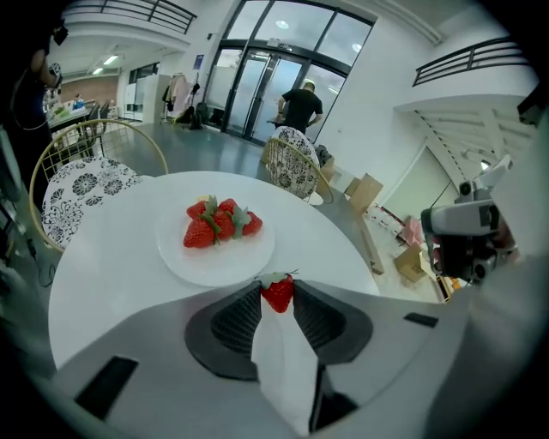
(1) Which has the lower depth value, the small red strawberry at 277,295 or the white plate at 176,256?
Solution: It looks like the small red strawberry is nearer.
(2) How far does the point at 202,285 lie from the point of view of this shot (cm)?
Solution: Somewhere near 11.2cm.
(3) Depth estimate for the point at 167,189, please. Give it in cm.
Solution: Close to 18.1cm.
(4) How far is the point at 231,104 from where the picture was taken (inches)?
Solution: 106.1in from the camera.
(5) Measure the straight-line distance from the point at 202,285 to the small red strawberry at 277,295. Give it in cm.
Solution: My estimate is 7.8cm.
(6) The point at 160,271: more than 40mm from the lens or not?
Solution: yes
